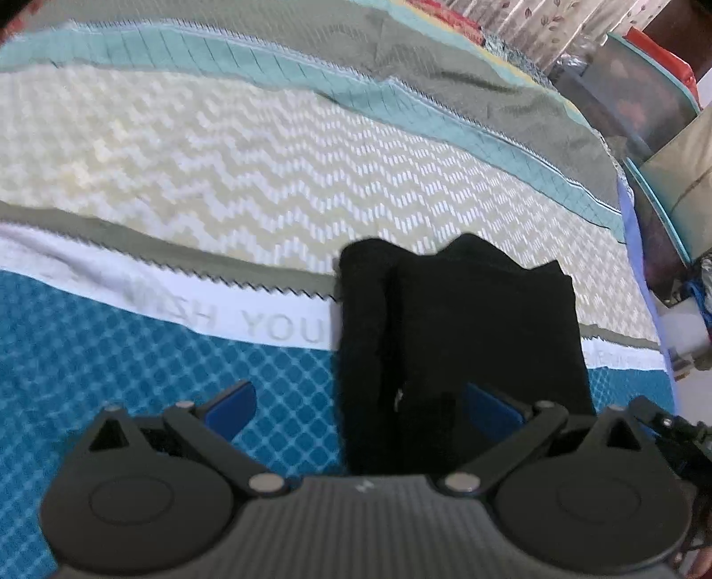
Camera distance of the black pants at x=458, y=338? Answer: I'd estimate 17.6 centimeters.
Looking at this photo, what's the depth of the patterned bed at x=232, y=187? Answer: About 22.9 centimeters.
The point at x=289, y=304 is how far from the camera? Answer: Looks like 21.0 centimeters.
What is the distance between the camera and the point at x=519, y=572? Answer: The point at x=519, y=572 sits about 3.4 centimeters away.
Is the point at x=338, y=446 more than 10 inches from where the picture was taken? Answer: No.
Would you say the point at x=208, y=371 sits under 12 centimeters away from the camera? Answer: No.
